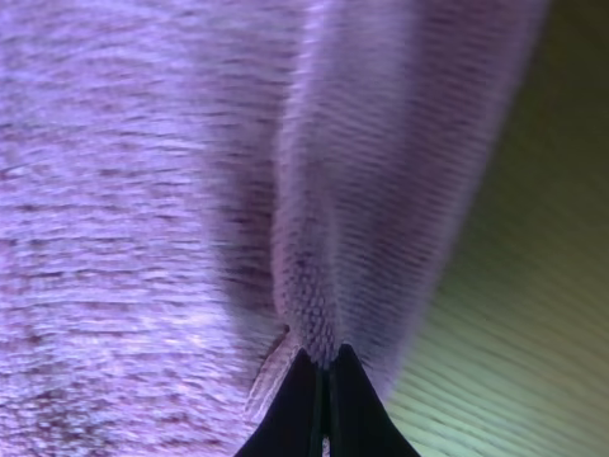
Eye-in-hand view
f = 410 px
Calculate the distance from the spot at <367, 172> to the spot at <542, 430>. Answer in centimetres. Just the number. 12.3
Calculate the distance from the spot at <426, 33> to the spot at <293, 95>. Answer in centimetres. Just the number. 3.0
Calculate the distance from the spot at <160, 207> to the spot at <381, 337>. Answer in centimetres. Just the number. 6.6
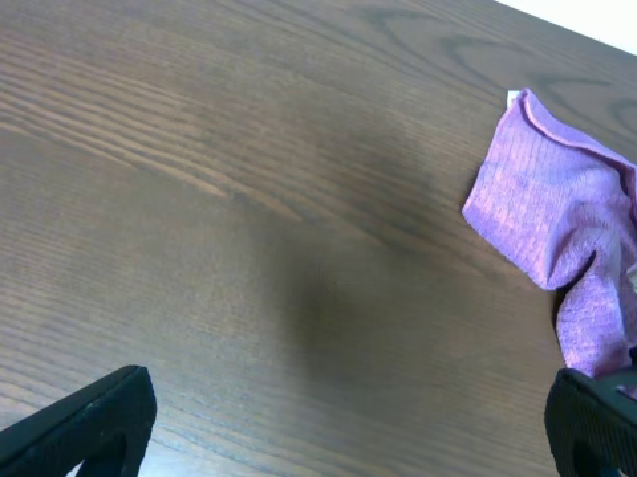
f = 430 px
Calculate the distance from the spot at <490, 353> to the spot at <457, 199>. Answer in centimetres. Just the number. 13.6
Calculate the distance from the spot at <511, 164> to the spot at <121, 118>. Answer in centimetres. Just the number. 34.6
Calculate the distance from the spot at <524, 65> to the spot at <372, 407>. Answer in centimetres. Just the number. 39.5
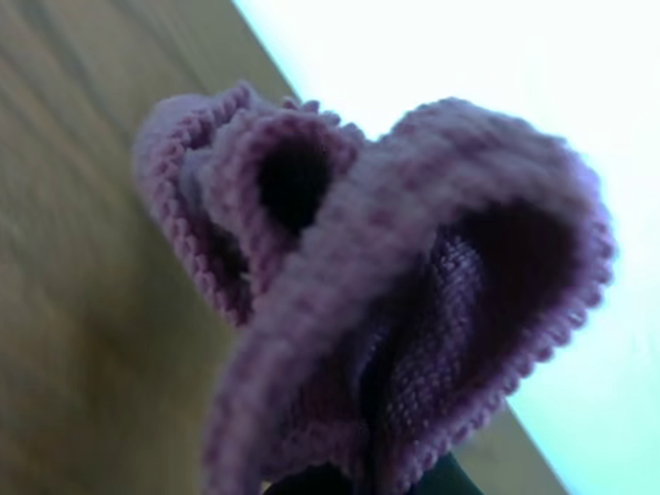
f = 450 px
Calculate the distance from the spot at <41, 140> to the spot at <84, 46>. Answer in centimetres. Just the number. 5.5
Calculate the distance from the spot at <428, 454> to the spot at <620, 44>. Answer in centimetres. Just the number. 32.2
Calculate the distance from the spot at <120, 352> to the spot at <278, 81>. Answer in centimetres. Just the number. 20.2
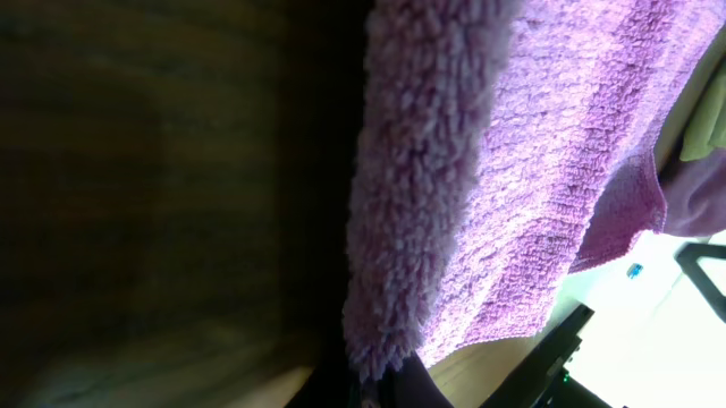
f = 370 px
Calculate the distance from the spot at <403, 245> to the spot at <665, 367>. Answer in centimetres. Just the number. 368.6
Calculate the distance from the spot at <344, 231> to the spot at <579, 84>. Answer in centimetres. Just the number. 9.5
Calculate the distance from the spot at <276, 219> to the spot at <15, 282>. Answer in centimetres. Just the number. 3.2
